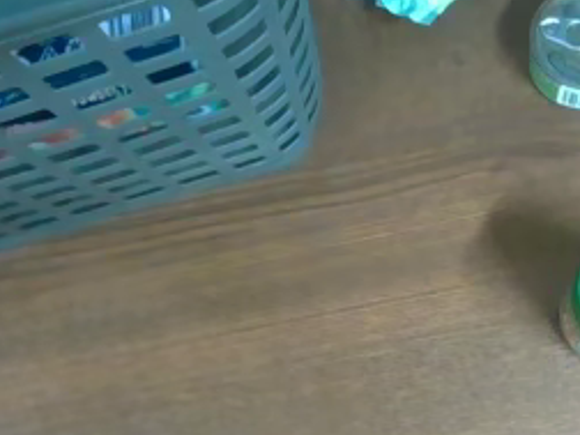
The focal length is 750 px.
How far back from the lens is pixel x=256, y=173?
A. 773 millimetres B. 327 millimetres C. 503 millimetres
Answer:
C.
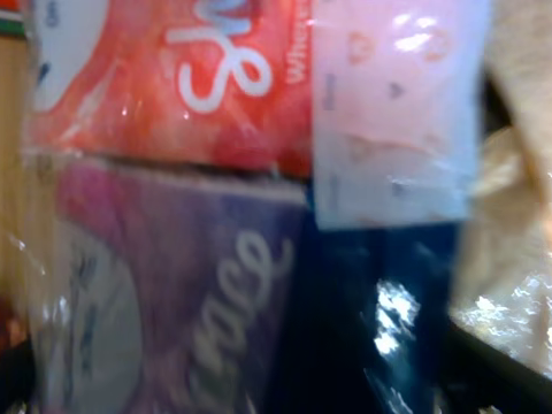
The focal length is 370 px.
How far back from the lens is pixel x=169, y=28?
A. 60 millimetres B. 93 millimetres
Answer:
A.
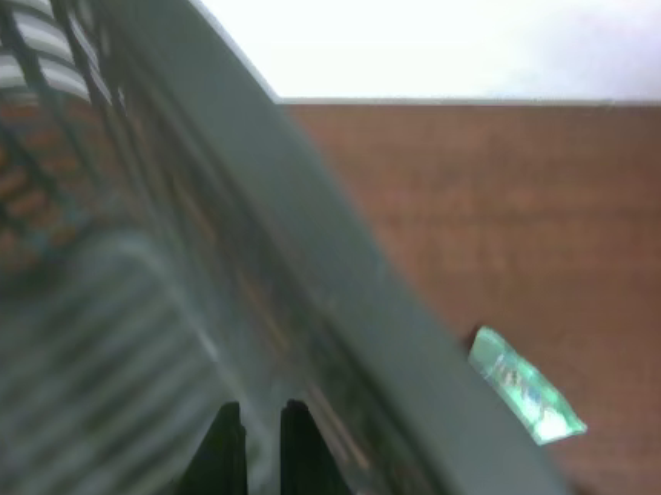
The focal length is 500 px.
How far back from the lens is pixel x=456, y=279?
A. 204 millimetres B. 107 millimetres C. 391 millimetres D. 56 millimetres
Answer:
C.
